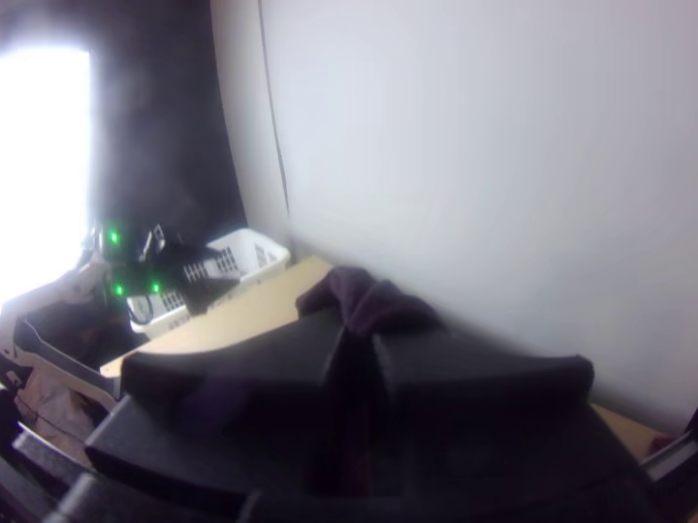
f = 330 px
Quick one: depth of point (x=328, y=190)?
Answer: 108 cm
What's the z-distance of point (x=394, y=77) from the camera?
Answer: 68 cm
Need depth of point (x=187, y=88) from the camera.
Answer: 140 cm
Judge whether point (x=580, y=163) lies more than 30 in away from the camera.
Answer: no
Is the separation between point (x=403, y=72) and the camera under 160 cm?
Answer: yes
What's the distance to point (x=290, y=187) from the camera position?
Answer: 128 cm
